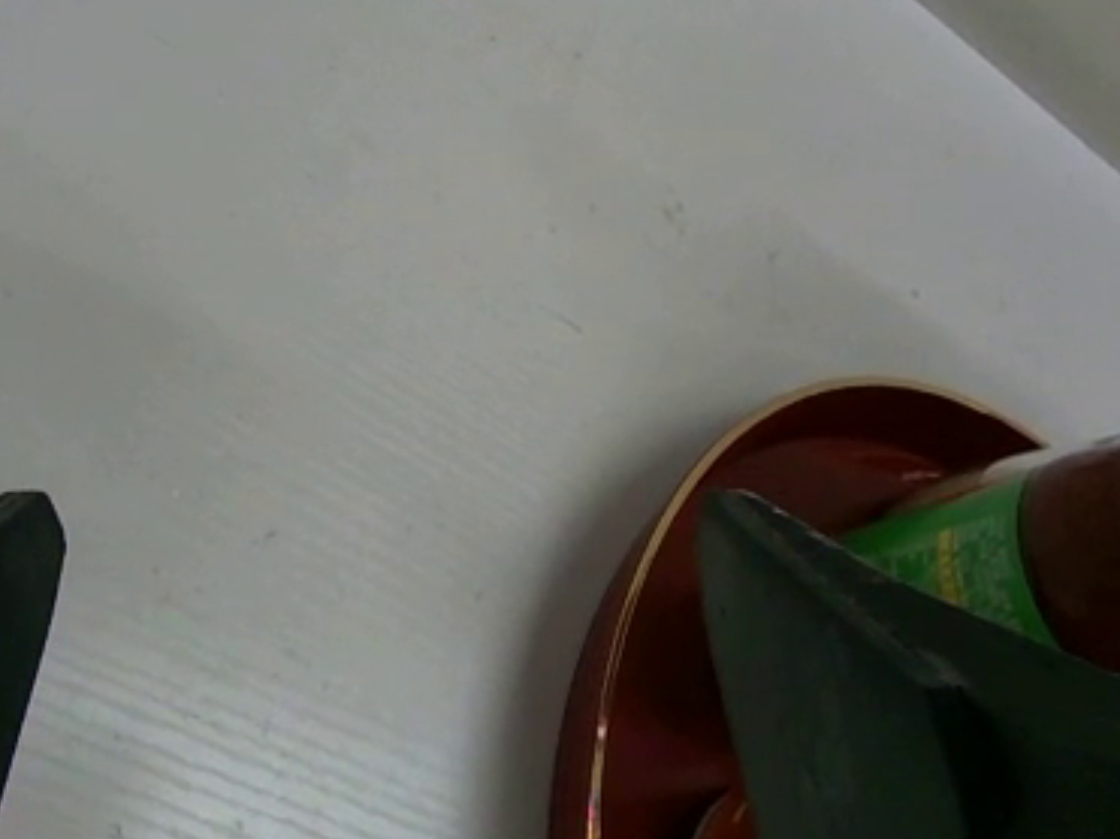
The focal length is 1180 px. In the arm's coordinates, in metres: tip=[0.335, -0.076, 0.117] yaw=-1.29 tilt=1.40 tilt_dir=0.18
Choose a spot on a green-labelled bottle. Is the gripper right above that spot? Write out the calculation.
Green-labelled bottle: pixel (1112, 556)
Where the gripper would land: (102, 690)
Offset right in the picture: about 0.172 m
Offset up in the picture: about 0.026 m
Picture right, in the arm's axes = (cos(yaw), sin(yaw)) = (cos(-1.29), sin(-1.29)) = (0.277, -0.961)
Picture up, in the arm's axes = (-sin(yaw), cos(yaw)) = (0.961, 0.277)
Move = offset right * picture right + offset up * picture up = 0.172 * (0.277, -0.961) + 0.026 * (0.961, 0.277) = (0.073, -0.158) m
Target = tip + move = (0.335, -0.076) + (0.073, -0.158) = (0.408, -0.234) m
Length of the move = sqrt(0.073^2 + (-0.158)^2) = 0.174 m
Lined up (within 0.02 m)? 0.174 >= 0.02, so no
